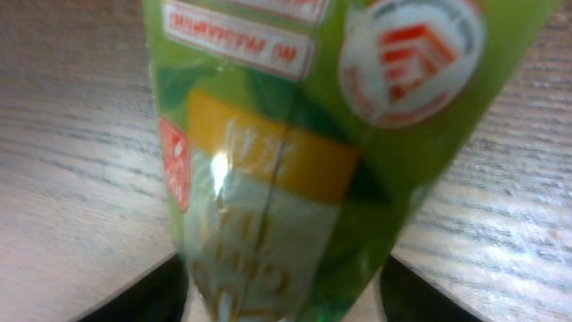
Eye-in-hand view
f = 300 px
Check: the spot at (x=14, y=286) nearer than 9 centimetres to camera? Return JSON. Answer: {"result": false}
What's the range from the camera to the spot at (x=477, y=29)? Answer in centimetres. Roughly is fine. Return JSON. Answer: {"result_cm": 7}
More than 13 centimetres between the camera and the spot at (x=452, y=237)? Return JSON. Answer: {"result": false}
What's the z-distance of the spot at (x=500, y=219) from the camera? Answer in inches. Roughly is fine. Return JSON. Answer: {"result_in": 3}
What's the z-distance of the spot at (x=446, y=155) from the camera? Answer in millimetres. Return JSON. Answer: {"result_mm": 83}
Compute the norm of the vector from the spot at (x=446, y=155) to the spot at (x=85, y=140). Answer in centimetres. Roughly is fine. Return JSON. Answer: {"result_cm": 14}
